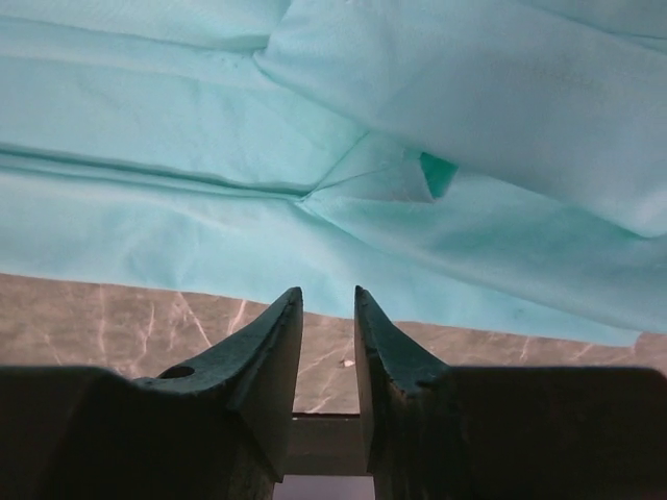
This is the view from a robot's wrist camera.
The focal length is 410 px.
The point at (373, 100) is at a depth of 5.6 in.
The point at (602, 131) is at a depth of 6.2 in.
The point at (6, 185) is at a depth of 7.6 in.
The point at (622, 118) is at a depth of 6.1 in.
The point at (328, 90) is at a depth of 5.5 in.
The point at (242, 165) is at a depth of 7.1 in.
